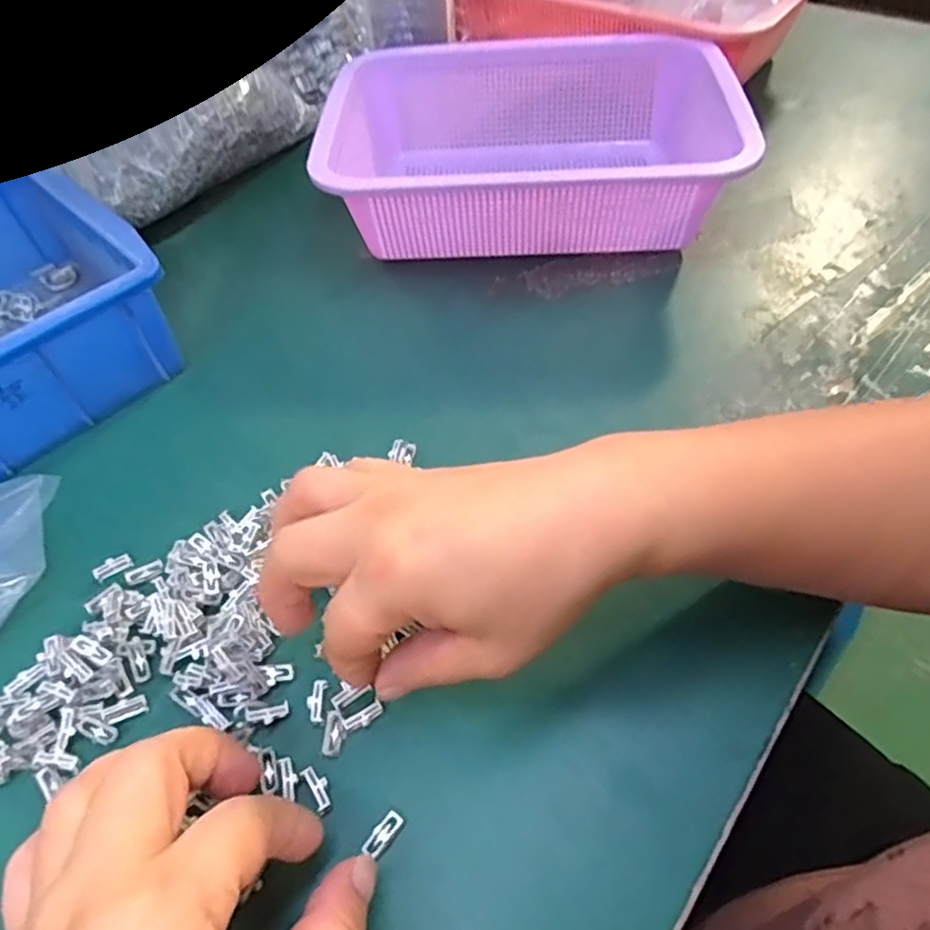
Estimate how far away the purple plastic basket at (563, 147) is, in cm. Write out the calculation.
Endpoints: (306, 158), (765, 138)
Physical span ≈ 31.1 cm
Span in pixels = √((765 − 306)² + (158 − 138)²) = 459 px
Focal length ≈ 660 px
Depth = focal length × physical span / span in pixels = 660 × 31.1 / 459 = 44.7 cm
